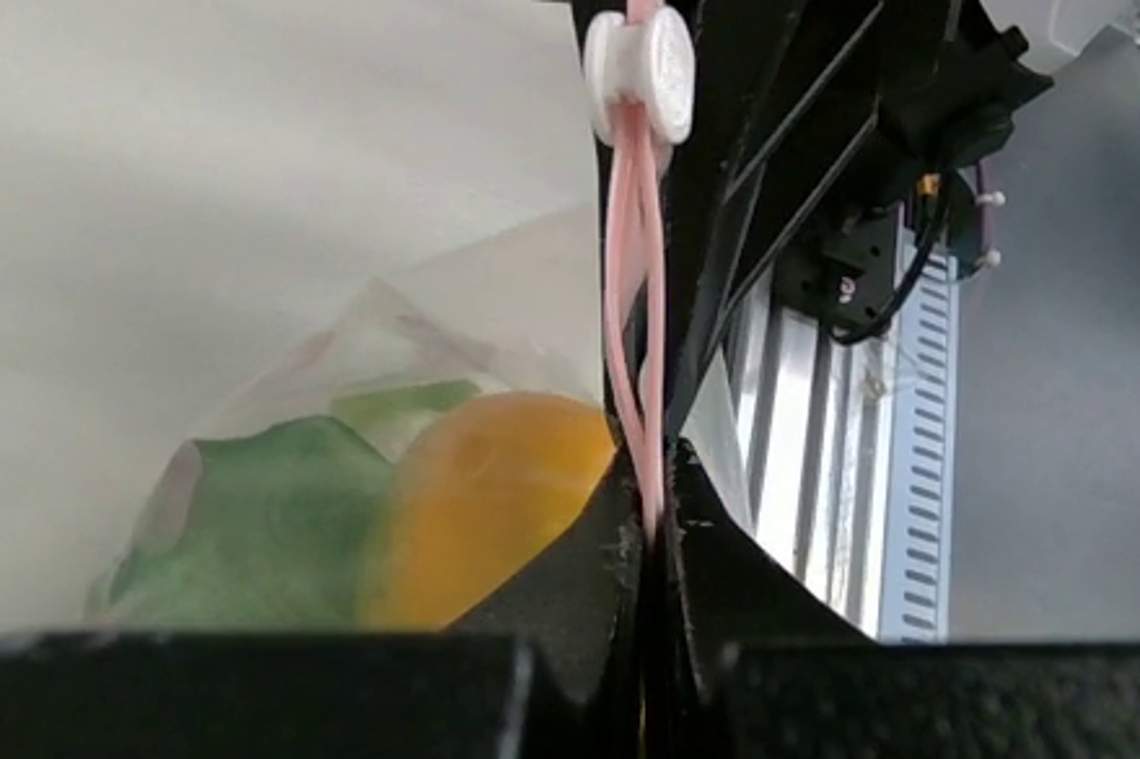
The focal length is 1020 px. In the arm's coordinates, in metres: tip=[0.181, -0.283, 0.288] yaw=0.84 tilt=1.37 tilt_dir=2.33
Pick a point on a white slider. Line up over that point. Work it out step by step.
White slider: pixel (636, 73)
Spot straight below the gripper: (374, 696)
Error right in the picture ≈ -0.019 m (measured parallel to the ground, though from here the point appears right of the landing spot)
Error up in the picture ≈ 0.034 m
Picture right, in the arm's axes = (cos(yaw), sin(yaw)) = (cos(0.84), sin(0.84)) = (0.667, 0.745)
Picture up, in the arm's axes = (-sin(yaw), cos(yaw)) = (-0.745, 0.667)
Move = error right · picture right + error up · picture up = -0.019 · (0.667, 0.745) + 0.034 · (-0.745, 0.667) = (-0.038, 0.009) m
New position = tip + move = (0.181, -0.283) + (-0.038, 0.009) = (0.143, -0.274) m
Length of the move = √((-0.038)² + 0.009²) = 0.039 m
Lined up already (within 0.02 m)? 0.039 ≥ 0.02, so no
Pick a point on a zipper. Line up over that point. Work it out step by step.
Zipper: pixel (633, 306)
Spot straight below the gripper: (374, 696)
Error right in the picture ≈ -0.010 m (measured parallel to the ground, though from here the point appears right of the landing spot)
Error up in the picture ≈ 0.014 m
Picture right, in the arm's axes = (cos(yaw), sin(yaw)) = (cos(0.84), sin(0.84)) = (0.667, 0.745)
Picture up, in the arm's axes = (-sin(yaw), cos(yaw)) = (-0.745, 0.667)
Move = error right · picture right + error up · picture up = -0.010 · (0.667, 0.745) + 0.014 · (-0.745, 0.667) = (-0.017, 0.002) m
New position = tip + move = (0.181, -0.283) + (-0.017, 0.002) = (0.164, -0.281) m
Length of the move = √((-0.017)² + 0.002²) = 0.017 m
Lined up already (within 0.02 m)? 0.017 < 0.02, so yes
